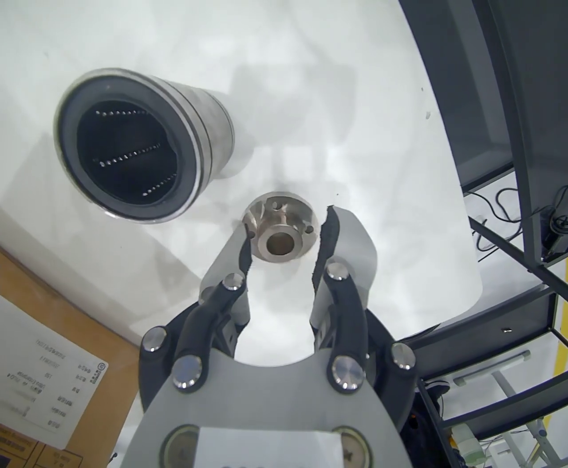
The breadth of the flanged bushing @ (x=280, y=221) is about 4 cm.
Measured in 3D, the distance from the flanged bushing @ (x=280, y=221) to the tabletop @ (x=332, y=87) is 8 cm.
